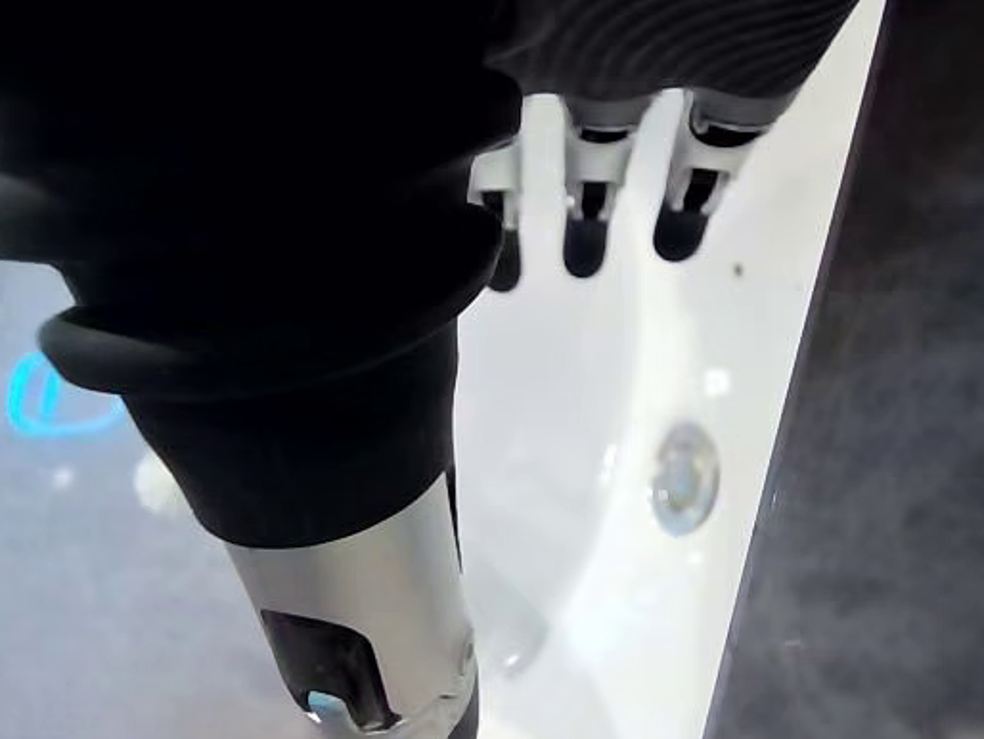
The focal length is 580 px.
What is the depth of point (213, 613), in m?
0.419
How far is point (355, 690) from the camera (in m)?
0.069
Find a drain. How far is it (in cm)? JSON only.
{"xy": [680, 494], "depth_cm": 28.7}
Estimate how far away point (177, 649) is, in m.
0.414
